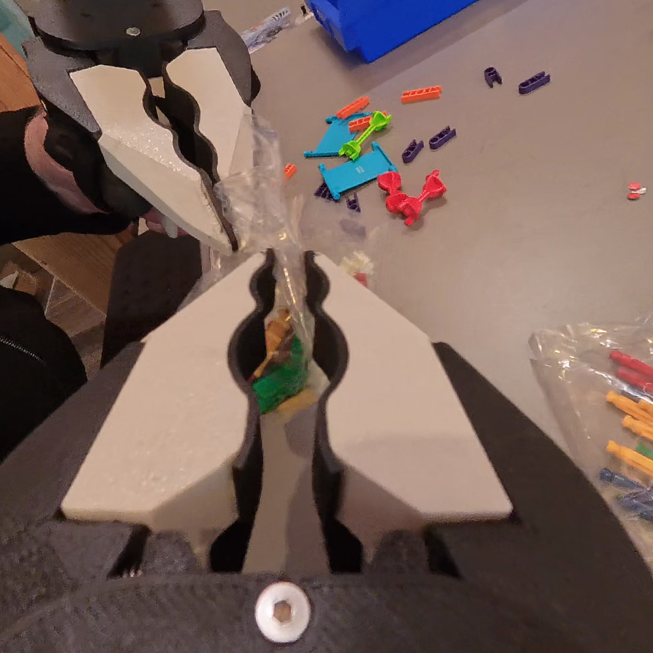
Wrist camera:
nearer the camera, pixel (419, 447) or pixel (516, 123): Pixel (419, 447).
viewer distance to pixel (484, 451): 76 mm.
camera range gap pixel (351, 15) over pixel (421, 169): 79 mm.
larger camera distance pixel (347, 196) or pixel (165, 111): Pixel (347, 196).
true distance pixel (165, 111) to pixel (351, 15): 360 mm.
